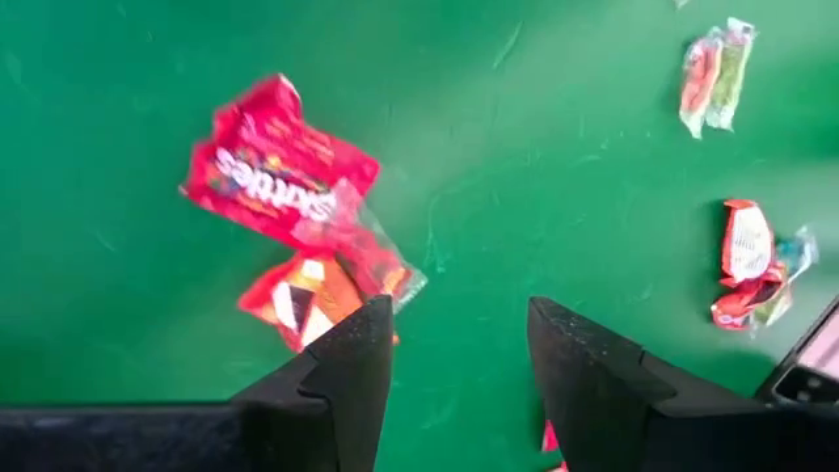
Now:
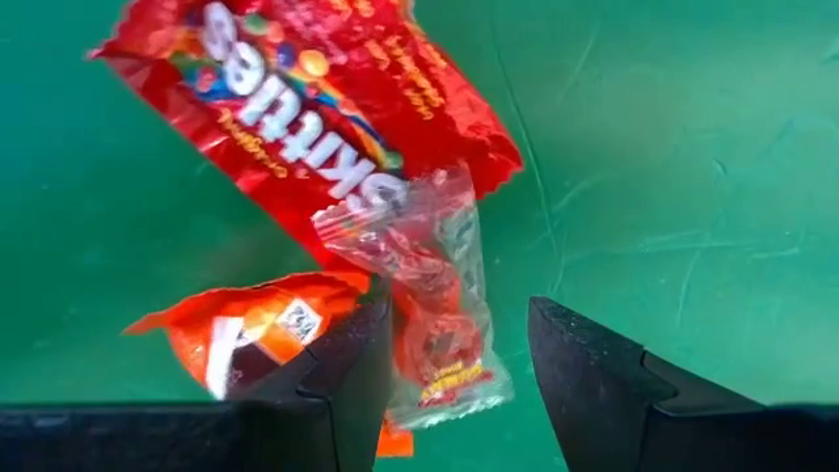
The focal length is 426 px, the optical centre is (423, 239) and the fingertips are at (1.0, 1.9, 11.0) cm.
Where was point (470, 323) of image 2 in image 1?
[387, 251]
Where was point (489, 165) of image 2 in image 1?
[365, 171]
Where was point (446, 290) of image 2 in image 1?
[367, 239]
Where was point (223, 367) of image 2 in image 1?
[287, 306]
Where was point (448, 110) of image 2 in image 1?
[338, 156]
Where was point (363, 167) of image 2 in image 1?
[311, 194]
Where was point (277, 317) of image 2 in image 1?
[303, 273]
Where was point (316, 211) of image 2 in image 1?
[296, 226]
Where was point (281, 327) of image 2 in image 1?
[308, 276]
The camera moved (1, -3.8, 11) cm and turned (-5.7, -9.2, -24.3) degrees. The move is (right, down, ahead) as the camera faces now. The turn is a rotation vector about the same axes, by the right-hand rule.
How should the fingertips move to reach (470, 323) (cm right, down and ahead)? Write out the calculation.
In image 1: (387, 251)
Lens distortion: small
Corrected for the turn = (387, 251) rotated by (5.7, 9.2, 24.3) degrees = (461, 208)
Shift in y = 208 - 323 = -115 px
Pixels from centre = 208 - 239 = -31 px
Depth = (focal length × move down - pixels from centre × move ahead) / shift = (426 × (-3.8) - (-31) × 11) / (-115) = (-1618.8 - (-341)) / (-115) = -1277.8 / (-115) = 11.1 cm
Right of the camera = (x - centre x) × depth / focal length = (470 - 423) × 11.1 / 426 = 1.2 cm
Down from the camera = (y - centre y) × depth / focal length = (323 - 239) × 11.1 / 426 = 2.2 cm
Offset = (right, down, depth) - fingertips = (1.2, 2.2, 11.1) - (1.0, 1.9, 11.0) = (0.2, 0.3, 0.1) cm
If I closed now, would that point be between the fingertips? yes
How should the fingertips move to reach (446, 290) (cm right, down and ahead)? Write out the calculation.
In image 1: (367, 239)
Lens distortion: small
Corrected for the turn = (367, 239) rotated by (5.7, 9.2, 24.3) degrees = (447, 189)
Shift in y = 189 - 290 = -101 px
Pixels from centre = 189 - 239 = -50 px
Depth = (focal length × move down - pixels from centre × move ahead) / shift = (426 × (-3.8) - (-50) × 11) / (-101) = (-1618.8 - (-550)) / (-101) = -1068.8 / (-101) = 10.6 cm
Right of the camera = (x - centre x) × depth / focal length = (446 - 423) × 10.6 / 426 = 0.6 cm
Down from the camera = (y - centre y) × depth / focal length = (290 - 239) × 10.6 / 426 = 1.3 cm
Offset = (right, down, depth) - fingertips = (0.6, 1.3, 10.6) - (1.0, 1.9, 11.0) = (-0.4, -0.6, -0.4) cm
If I closed now, would that point be between the fingertips? yes
